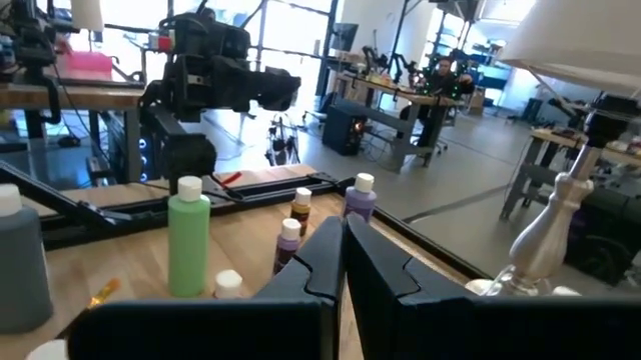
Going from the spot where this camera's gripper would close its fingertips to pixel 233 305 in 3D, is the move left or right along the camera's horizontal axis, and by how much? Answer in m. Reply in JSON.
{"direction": "left", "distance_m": 0.019}

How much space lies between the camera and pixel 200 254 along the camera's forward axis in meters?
0.42

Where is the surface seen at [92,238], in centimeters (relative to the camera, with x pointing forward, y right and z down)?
(49.4, -34.5, 9.4)

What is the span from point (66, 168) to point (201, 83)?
2.15m

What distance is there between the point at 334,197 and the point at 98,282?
1.631ft

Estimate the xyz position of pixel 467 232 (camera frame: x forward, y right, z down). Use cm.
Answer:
(254.4, 116.4, 43.4)

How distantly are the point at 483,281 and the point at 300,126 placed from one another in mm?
3760

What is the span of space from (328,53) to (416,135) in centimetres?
158.5

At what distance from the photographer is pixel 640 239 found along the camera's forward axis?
2171mm

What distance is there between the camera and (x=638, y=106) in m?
0.34

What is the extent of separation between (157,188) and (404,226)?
51.1cm

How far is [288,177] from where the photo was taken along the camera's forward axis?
821mm

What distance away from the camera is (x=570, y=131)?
2.60 meters

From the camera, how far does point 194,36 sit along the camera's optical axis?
40.2cm

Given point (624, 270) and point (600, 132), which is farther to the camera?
point (624, 270)

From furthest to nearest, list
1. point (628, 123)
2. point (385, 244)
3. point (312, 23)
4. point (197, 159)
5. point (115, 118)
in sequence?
point (312, 23) > point (115, 118) > point (197, 159) > point (628, 123) > point (385, 244)

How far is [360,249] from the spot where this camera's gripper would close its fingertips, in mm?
25

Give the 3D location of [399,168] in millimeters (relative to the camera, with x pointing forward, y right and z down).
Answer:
(3509, 866, -94)

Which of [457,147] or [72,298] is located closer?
[72,298]

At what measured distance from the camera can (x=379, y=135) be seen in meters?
3.59

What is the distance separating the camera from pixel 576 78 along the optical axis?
1.038ft

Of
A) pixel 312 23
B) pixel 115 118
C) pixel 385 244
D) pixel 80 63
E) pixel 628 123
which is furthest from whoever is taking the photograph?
pixel 312 23

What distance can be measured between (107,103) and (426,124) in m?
3.04

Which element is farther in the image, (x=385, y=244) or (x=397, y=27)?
(x=397, y=27)

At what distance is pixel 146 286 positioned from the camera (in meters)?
0.44

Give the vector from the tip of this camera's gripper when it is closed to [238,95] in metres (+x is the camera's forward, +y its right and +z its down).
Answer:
(0.310, -0.113, -0.124)

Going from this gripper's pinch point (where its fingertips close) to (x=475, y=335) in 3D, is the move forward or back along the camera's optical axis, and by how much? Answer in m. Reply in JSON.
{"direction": "back", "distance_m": 0.072}
